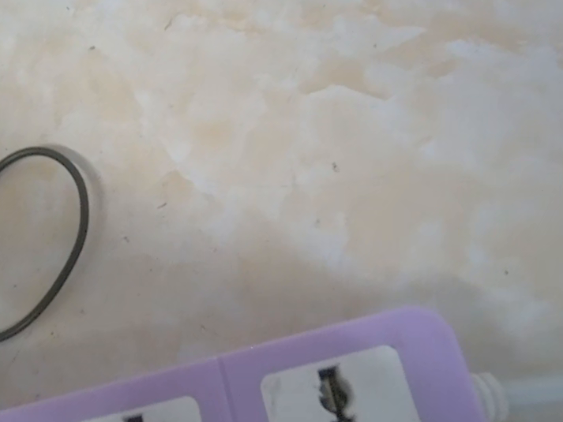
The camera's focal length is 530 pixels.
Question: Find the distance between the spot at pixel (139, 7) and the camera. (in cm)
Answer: 18.3 cm

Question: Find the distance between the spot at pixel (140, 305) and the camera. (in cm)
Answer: 15.5 cm

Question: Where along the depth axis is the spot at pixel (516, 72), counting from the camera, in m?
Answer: 0.188 m

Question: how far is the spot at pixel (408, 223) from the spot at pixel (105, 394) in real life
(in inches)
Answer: 3.9 in

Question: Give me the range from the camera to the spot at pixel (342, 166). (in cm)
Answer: 17.4 cm

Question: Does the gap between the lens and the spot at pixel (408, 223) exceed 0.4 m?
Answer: no

